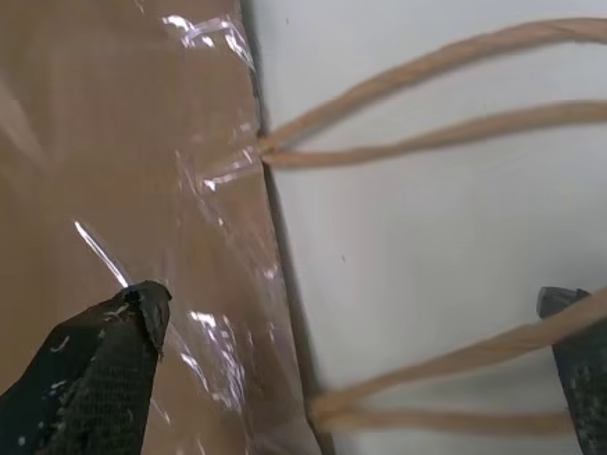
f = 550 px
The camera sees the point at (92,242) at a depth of one hundred thirty-three millimetres.
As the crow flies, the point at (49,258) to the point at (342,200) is sixty-nine millimetres.
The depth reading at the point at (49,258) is one hundred twenty-seven millimetres.
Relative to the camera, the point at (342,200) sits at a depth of one hundred twenty-nine millimetres.
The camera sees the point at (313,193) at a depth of one hundred thirty-four millimetres.
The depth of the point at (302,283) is one hundred twenty-nine millimetres.
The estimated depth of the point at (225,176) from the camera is one hundred forty millimetres.
